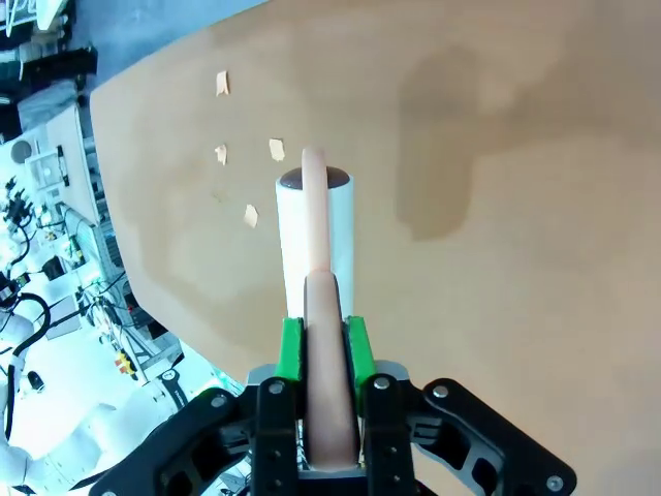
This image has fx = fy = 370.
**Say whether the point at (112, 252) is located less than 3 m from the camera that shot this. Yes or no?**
yes

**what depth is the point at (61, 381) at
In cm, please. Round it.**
253

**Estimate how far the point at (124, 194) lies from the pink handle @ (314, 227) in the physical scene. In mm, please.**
734

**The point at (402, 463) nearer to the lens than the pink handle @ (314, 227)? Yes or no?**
yes

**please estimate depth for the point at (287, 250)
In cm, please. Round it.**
19

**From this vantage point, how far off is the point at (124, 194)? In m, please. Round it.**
0.73

